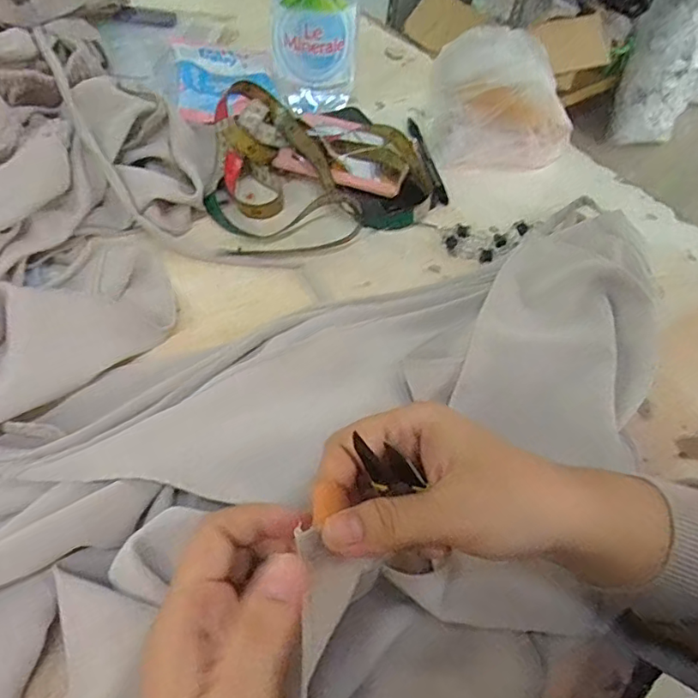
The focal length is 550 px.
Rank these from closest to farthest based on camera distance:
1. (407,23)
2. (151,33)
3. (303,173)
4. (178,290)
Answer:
1. (178,290)
2. (303,173)
3. (151,33)
4. (407,23)

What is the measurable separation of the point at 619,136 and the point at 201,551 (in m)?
2.20

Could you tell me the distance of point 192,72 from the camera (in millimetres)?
552

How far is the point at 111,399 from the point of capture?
1.145 feet

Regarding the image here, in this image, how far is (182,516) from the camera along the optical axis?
27.5 centimetres

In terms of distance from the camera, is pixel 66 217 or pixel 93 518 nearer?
pixel 93 518

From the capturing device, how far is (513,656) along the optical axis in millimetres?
269

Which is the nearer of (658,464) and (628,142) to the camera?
(658,464)

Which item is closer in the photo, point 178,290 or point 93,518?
point 93,518

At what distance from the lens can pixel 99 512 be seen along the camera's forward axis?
27.8 cm

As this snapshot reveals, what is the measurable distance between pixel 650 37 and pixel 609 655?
222.3 centimetres

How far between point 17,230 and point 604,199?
0.51 meters

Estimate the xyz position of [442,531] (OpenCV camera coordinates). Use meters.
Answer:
(0.035, 0.068, 0.208)

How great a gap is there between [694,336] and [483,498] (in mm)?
321

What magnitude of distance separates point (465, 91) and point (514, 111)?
0.163ft

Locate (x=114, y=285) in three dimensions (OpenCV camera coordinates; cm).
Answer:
(-17.0, -4.6, 40.1)

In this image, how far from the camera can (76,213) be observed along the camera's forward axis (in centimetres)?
44.1

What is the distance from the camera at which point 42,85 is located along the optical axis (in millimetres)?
485

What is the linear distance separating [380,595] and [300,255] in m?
0.28

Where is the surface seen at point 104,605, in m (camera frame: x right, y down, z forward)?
(-0.117, 0.123, 0.264)

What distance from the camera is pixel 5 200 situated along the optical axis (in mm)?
410

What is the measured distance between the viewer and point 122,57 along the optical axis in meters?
0.60

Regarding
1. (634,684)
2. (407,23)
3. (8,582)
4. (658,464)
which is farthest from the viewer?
(407,23)
